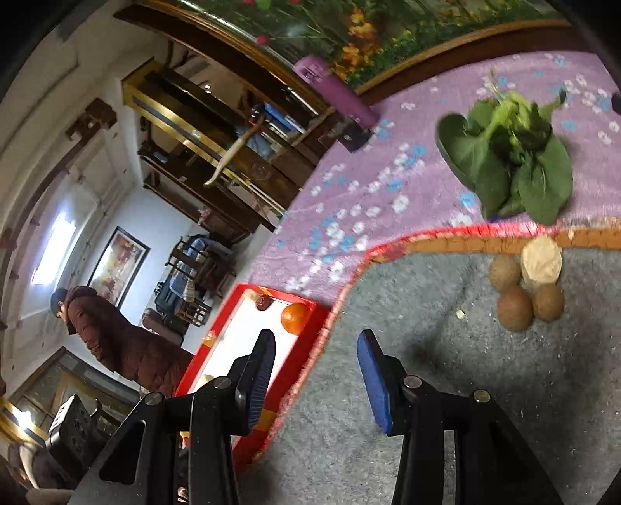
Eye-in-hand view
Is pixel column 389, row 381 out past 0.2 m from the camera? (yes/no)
No.
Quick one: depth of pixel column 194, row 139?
Pixel column 194, row 139 is at a depth of 1.86 m.
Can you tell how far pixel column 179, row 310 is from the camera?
Along the camera's viewing axis, pixel column 179, row 310 is 3.48 m out.
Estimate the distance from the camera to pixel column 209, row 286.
The distance between the camera and pixel column 209, row 286 comes out to 3.47 m.
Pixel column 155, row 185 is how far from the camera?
From where the picture was taken, pixel column 155, row 185 is about 4.12 m away.
